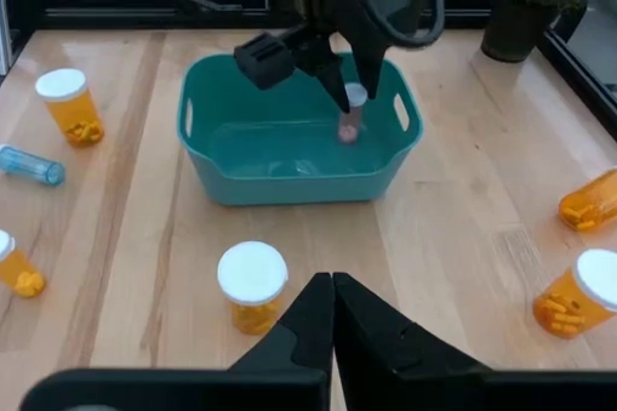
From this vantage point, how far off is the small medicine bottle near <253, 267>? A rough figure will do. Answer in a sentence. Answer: Relative to the camera, the small medicine bottle near <253, 267> sits at a depth of 26 centimetres.
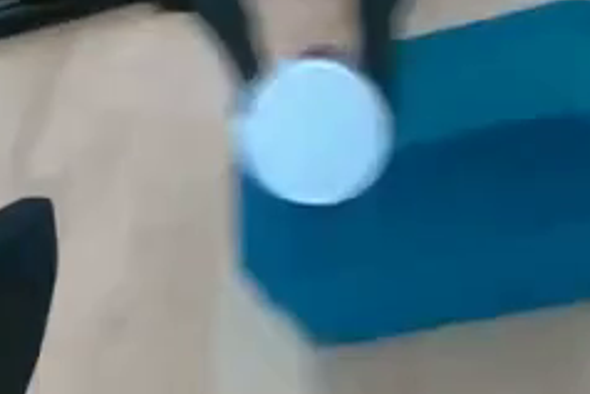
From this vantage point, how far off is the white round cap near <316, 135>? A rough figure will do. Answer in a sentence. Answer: Relative to the camera, the white round cap near <316, 135> sits at a depth of 14 centimetres.
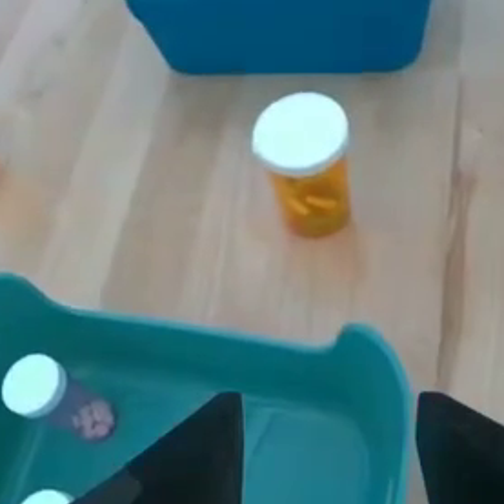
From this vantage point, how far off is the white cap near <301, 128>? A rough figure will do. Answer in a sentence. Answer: Relative to the camera, the white cap near <301, 128> sits at a depth of 27 centimetres.
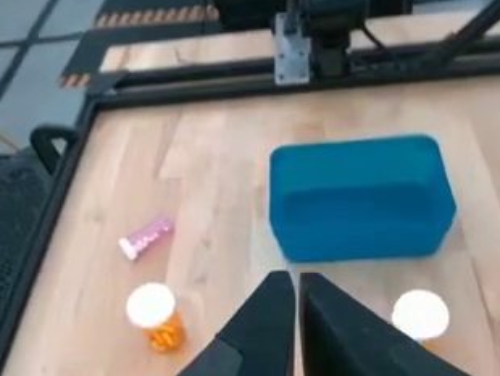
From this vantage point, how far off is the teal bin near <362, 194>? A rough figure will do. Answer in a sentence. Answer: Relative to the camera, the teal bin near <362, 194> sits at a depth of 60 centimetres.
